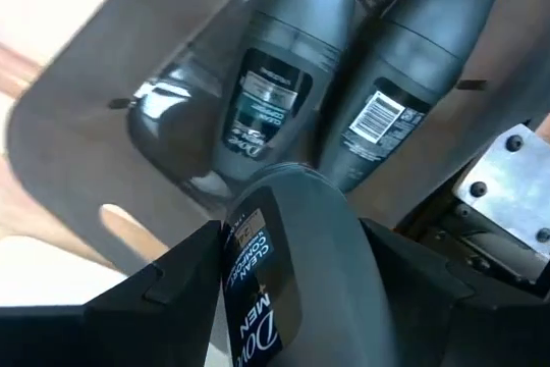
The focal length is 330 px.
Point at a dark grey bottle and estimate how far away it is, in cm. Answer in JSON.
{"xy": [427, 31], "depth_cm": 14.1}
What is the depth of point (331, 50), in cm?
14.6
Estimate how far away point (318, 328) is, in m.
0.063
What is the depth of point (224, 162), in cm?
17.1
